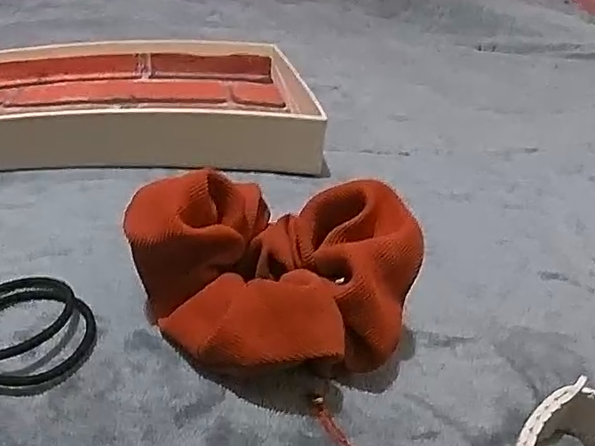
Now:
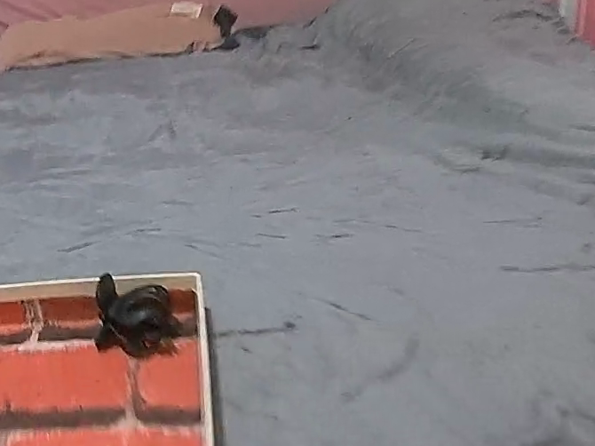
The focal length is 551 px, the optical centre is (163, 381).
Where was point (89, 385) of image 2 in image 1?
[191, 92]
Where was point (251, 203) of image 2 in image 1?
[293, 46]
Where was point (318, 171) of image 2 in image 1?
[343, 42]
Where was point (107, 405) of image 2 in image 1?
[208, 98]
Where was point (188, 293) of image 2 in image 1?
[260, 58]
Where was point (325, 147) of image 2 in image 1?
[347, 34]
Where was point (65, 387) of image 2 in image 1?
[173, 92]
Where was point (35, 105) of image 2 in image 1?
[93, 1]
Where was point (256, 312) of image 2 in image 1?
[307, 81]
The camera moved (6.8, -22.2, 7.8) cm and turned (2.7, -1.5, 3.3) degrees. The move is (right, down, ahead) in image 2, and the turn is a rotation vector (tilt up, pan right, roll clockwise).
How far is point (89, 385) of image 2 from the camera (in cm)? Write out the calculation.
In image 1: (191, 92)
Lens distortion: too large to triangulate
Depth by eye ~ 34.2 cm
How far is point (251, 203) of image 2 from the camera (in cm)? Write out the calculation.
In image 1: (293, 46)
Lens distortion: too large to triangulate
Depth by eye ~ 51.9 cm
